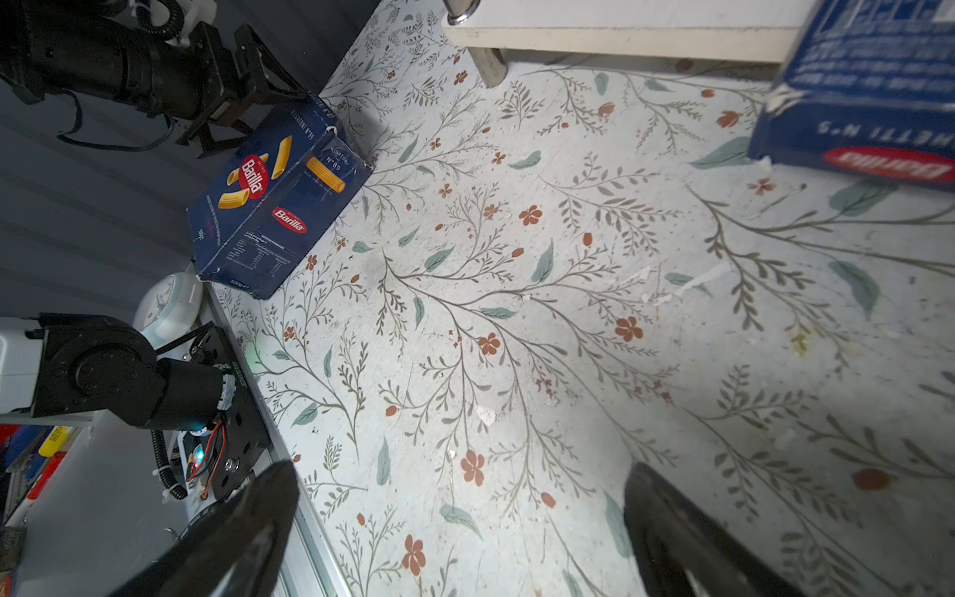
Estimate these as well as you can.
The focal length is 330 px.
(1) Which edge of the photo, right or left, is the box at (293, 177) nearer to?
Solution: left
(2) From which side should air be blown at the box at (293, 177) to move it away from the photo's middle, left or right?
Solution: right
